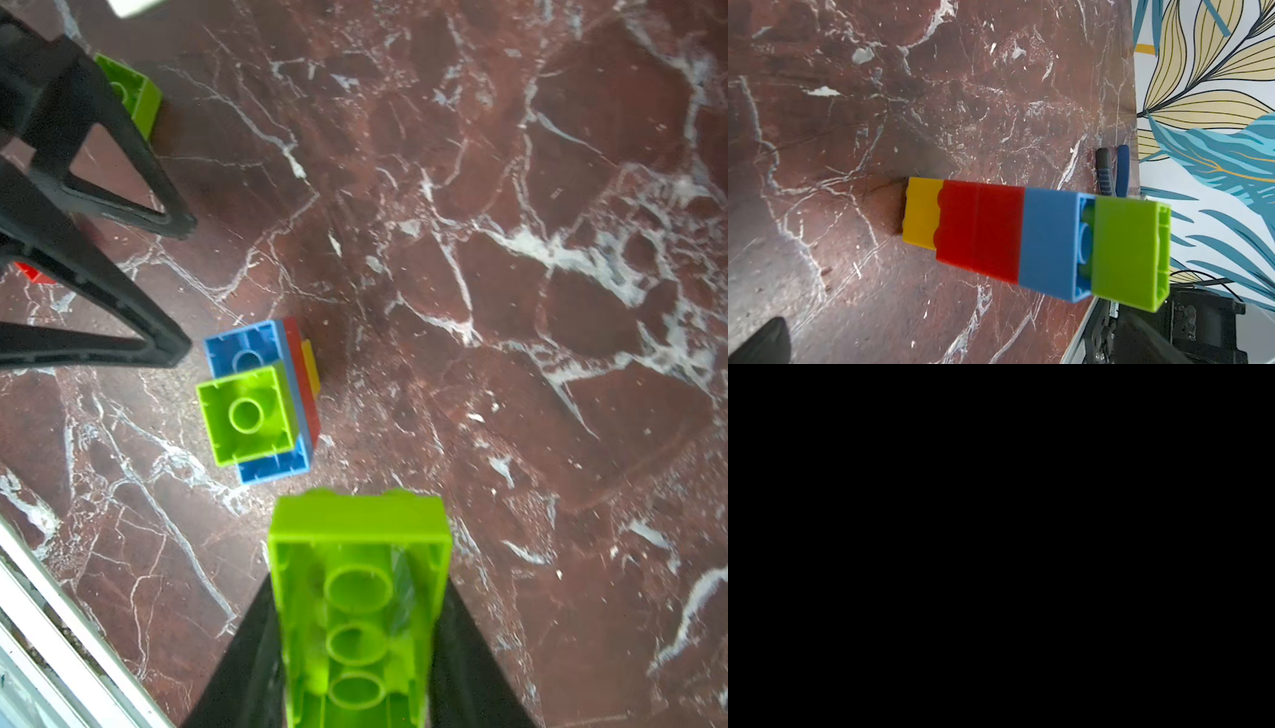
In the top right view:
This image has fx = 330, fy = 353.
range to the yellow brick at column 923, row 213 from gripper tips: 72 millimetres
